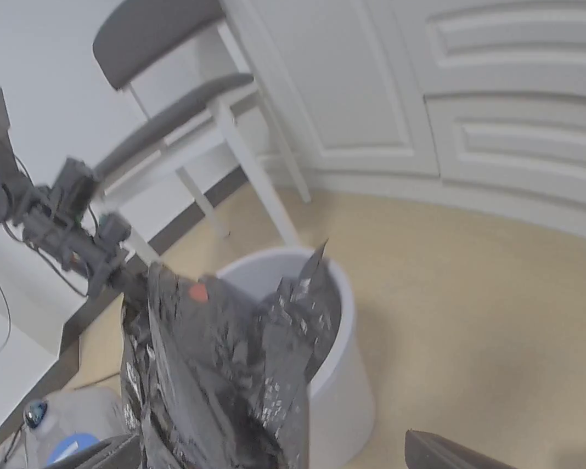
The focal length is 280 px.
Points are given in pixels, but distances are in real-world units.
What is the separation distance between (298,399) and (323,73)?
68.0 centimetres

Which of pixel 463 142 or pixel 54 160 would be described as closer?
pixel 463 142

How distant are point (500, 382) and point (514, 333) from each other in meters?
0.08

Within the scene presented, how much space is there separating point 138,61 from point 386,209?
789 mm

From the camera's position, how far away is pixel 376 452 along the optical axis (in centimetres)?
30.2

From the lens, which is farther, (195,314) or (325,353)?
(195,314)

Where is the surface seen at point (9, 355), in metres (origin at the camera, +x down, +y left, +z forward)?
(0.365, 0.989, 0.637)

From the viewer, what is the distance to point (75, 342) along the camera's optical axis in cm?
92.7

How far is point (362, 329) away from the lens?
479mm

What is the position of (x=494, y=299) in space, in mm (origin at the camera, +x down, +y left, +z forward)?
(92, -335, 412)

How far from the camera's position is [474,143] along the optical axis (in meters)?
0.49

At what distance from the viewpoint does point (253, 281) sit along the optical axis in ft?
1.17

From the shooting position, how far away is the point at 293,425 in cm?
15.6

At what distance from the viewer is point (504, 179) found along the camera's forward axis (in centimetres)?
48.4

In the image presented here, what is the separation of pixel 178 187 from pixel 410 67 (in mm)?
1048

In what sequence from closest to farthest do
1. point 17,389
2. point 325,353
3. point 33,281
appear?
1. point 325,353
2. point 17,389
3. point 33,281

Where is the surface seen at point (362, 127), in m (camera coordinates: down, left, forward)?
(-0.257, -0.167, 0.673)

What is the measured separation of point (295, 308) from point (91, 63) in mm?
1271

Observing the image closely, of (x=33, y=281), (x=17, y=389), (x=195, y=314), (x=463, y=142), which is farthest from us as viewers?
(x=33, y=281)

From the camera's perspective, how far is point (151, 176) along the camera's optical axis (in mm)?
503

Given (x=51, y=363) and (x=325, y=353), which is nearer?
(x=325, y=353)

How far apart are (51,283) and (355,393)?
127.4 cm

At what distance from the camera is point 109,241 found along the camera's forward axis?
330mm
